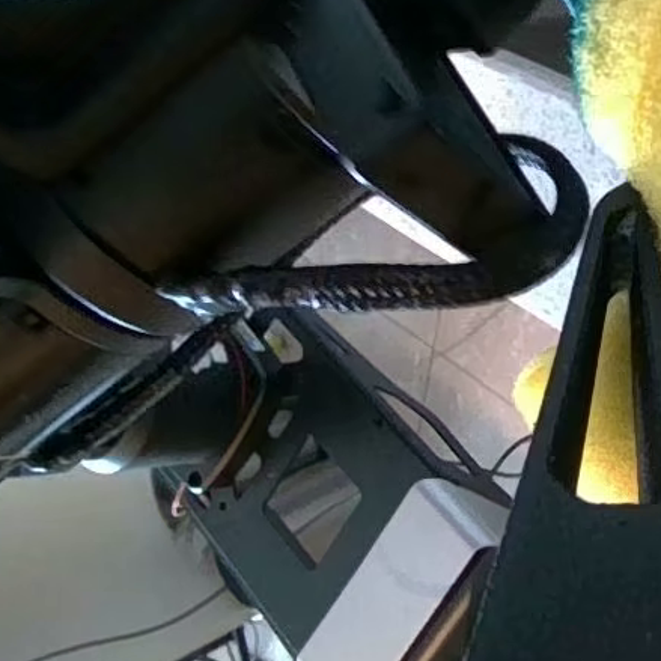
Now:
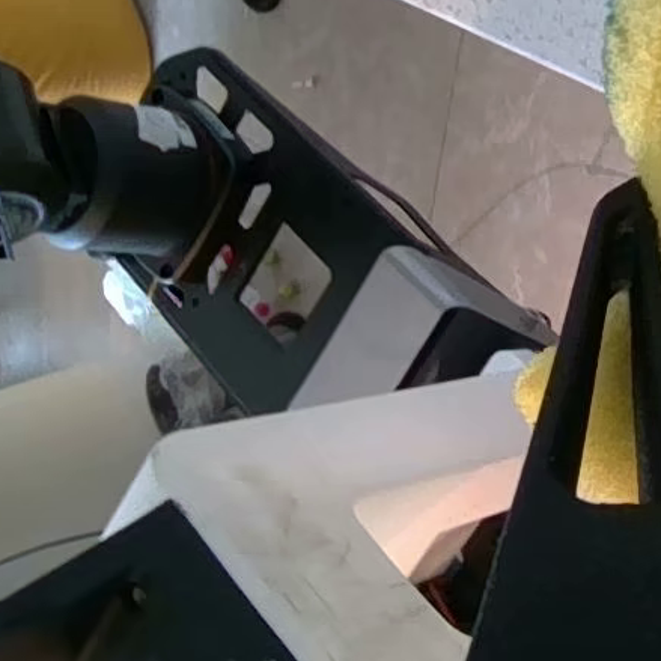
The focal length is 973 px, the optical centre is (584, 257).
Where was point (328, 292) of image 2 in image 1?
[358, 512]
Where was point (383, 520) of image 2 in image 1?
out of view
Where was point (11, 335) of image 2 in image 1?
hidden
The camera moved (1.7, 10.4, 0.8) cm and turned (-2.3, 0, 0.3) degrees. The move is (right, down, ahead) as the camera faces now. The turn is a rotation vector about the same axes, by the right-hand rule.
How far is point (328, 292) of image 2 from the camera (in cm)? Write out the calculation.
Match in image 1: (358, 512)
Lens distortion: small
Without the rotation = (358, 512) rotated by (2.3, 0, -0.3) degrees = (361, 472)
Shift in y = 472 - 292 = 180 px
Pixels from centre = 472 - 257 = 215 px
Depth = (focal length * move down - pixels from centre * move ahead) / shift = (973 * 10.4 - 215 * 0.8) / 180 = (10119.2 - 172) / 180 = 9947.2 / 180 = 55.3 cm
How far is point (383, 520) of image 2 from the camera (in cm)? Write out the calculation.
Match in image 1: out of view, so can't triangulate
Estimated depth: about 32.5 cm
